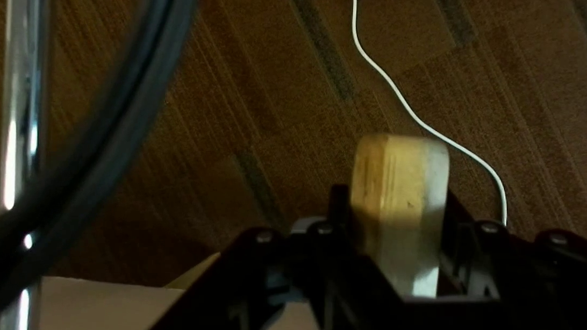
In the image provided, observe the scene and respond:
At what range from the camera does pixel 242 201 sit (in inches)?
40.57

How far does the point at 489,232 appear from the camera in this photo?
0.395ft

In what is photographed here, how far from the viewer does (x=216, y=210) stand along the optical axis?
3.403 feet

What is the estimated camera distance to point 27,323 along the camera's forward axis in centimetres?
16.1

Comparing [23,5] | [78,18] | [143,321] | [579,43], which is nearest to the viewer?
[23,5]

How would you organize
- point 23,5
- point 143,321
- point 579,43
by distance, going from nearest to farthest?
point 23,5 < point 143,321 < point 579,43

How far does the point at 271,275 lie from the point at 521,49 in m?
1.065

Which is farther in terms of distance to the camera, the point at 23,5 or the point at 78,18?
the point at 78,18

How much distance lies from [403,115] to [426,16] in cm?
25.0

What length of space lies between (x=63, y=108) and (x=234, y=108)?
17.48 inches

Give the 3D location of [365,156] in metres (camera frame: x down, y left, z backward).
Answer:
(-0.003, -0.027, -0.147)

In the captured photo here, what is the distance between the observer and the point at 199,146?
1033 mm

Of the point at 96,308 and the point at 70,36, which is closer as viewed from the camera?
the point at 96,308

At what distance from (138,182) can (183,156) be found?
137 mm

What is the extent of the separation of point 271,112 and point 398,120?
323 millimetres

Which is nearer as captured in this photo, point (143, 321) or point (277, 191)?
point (143, 321)

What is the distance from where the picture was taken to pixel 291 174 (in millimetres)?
1017

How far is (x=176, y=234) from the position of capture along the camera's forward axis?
41.28 inches

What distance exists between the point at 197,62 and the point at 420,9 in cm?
57.6

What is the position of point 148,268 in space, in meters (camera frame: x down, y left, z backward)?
(0.274, 0.382, -1.060)

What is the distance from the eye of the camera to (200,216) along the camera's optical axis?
3.416 ft

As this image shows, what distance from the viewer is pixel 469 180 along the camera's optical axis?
3.217ft

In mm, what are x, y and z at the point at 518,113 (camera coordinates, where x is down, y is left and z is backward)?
(-130, -564, -960)
